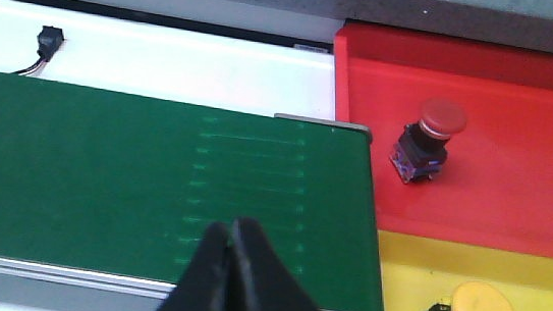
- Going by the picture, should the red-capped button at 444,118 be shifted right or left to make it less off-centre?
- left
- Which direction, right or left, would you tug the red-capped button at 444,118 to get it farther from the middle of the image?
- right
